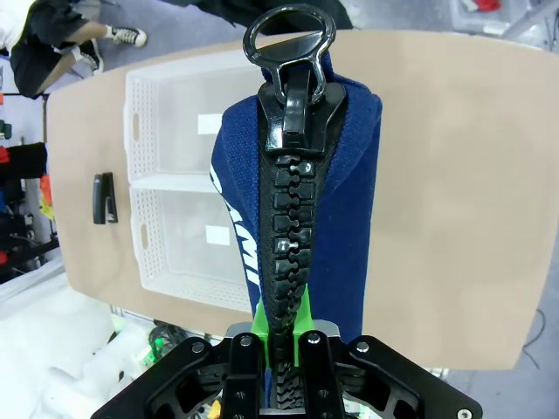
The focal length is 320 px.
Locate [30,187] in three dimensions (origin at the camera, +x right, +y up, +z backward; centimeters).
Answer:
(-225.8, 24.9, -219.6)

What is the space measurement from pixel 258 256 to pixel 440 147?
43.0 cm

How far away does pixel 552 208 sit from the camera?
0.391 meters

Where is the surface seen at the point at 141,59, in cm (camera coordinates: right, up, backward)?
(-79.2, 88.1, -152.7)

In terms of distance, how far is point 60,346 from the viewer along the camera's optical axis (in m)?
1.525

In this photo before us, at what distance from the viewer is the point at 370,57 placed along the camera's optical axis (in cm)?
43.7

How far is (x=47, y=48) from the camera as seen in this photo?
127.8cm

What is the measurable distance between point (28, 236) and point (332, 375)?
127.63 inches

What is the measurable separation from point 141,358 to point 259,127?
0.986m

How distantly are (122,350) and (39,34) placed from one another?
154.9cm

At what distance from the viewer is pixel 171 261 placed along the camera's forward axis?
64.7cm

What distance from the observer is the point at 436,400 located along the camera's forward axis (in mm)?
74

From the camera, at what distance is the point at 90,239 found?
0.726m

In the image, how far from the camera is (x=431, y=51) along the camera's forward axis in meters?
0.405

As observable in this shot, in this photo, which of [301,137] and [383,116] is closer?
[301,137]

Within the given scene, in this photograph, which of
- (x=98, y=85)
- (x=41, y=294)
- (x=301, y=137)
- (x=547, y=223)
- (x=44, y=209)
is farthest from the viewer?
(x=44, y=209)

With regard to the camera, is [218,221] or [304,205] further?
[218,221]

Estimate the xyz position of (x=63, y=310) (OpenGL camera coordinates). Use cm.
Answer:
(-135.8, -59.4, -157.8)

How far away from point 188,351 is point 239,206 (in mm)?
55

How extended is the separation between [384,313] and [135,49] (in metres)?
1.840

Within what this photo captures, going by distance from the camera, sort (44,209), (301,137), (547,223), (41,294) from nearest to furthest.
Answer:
(301,137)
(547,223)
(41,294)
(44,209)

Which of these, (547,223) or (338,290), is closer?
(338,290)

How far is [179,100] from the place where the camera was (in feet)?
1.815
